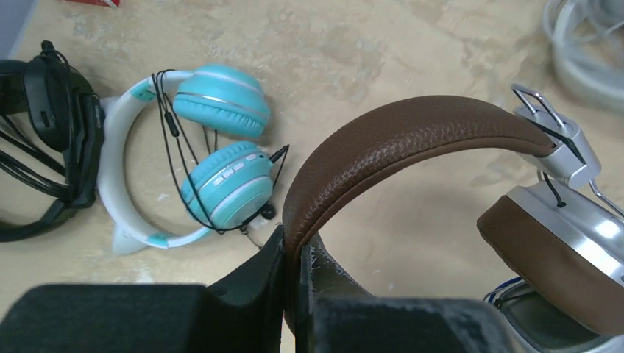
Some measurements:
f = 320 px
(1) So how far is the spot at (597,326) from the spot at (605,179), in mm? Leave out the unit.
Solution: 284
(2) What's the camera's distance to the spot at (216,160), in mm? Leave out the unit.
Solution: 268
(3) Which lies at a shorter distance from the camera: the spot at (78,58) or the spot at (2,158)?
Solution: spot at (2,158)
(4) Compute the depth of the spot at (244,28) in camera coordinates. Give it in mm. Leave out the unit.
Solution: 356
